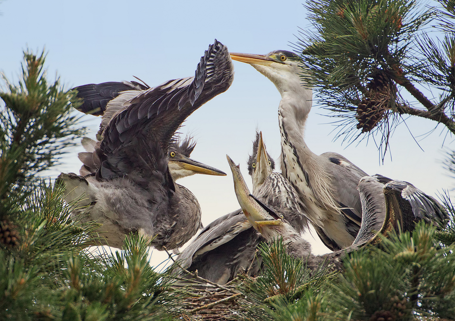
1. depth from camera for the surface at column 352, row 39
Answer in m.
1.33 m
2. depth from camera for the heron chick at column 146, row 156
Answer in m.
1.84 m
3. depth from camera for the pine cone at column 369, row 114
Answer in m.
1.40 m
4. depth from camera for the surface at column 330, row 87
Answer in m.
1.40 m
